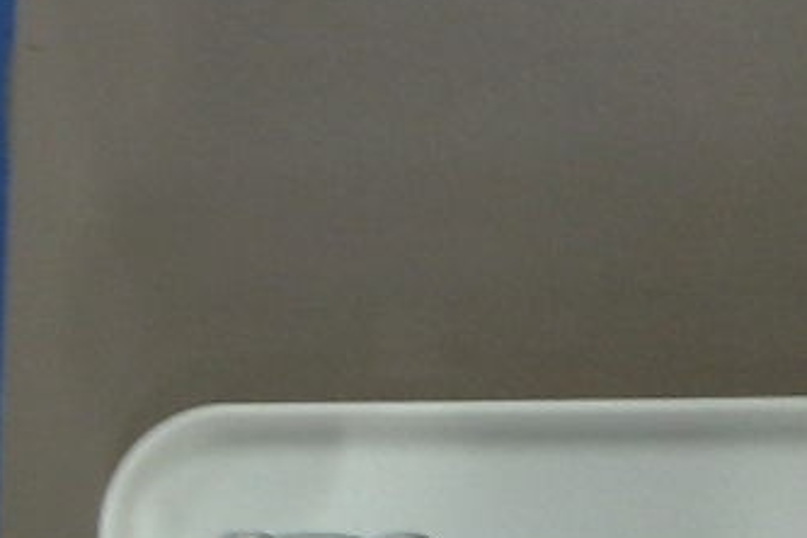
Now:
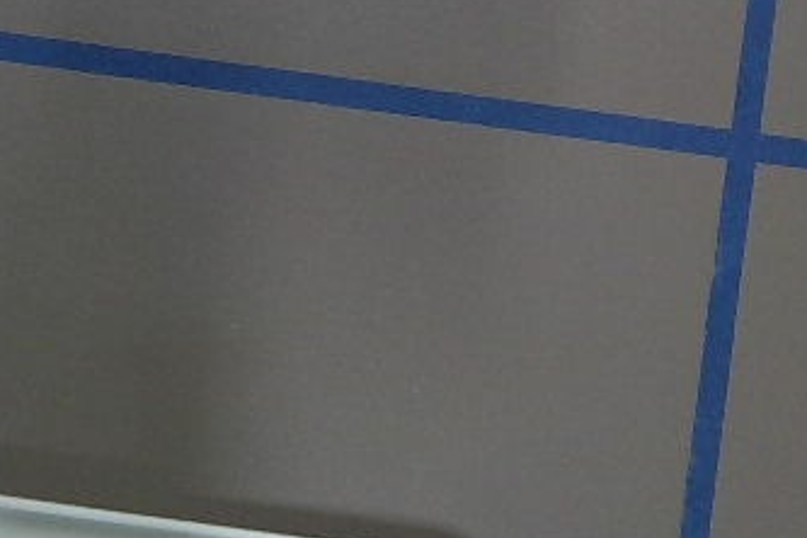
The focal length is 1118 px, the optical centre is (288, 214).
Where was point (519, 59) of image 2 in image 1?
out of view
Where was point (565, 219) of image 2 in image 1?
out of view
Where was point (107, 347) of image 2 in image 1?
[667, 208]
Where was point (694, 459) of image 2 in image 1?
out of view
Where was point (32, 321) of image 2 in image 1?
[566, 193]
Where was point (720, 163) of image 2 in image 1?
out of view
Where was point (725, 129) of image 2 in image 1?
out of view
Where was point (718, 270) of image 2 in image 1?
out of view
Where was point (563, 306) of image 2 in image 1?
out of view
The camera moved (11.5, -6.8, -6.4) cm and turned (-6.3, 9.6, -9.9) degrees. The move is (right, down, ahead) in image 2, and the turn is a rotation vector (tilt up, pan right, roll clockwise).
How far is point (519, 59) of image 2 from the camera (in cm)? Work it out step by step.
Same point in image 1: out of view, so can't triangulate
Estimated depth ≈ 38.7 cm
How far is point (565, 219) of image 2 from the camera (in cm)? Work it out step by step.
Same point in image 1: out of view, so can't triangulate
Estimated depth ≈ 38.5 cm
